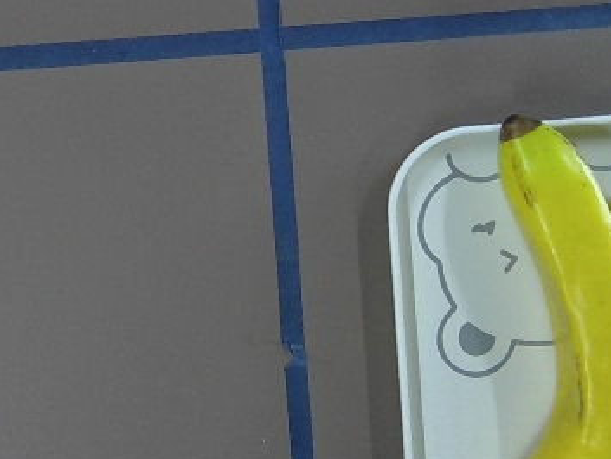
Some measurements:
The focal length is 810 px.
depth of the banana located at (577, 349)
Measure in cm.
about 34.0 centimeters
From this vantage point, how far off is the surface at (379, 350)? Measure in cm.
about 35.9 centimeters
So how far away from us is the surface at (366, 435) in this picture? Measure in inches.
about 14.3 inches
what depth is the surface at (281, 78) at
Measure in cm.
about 33.7 centimeters
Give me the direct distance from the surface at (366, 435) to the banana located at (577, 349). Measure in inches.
about 3.8 inches
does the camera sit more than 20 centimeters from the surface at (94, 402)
yep
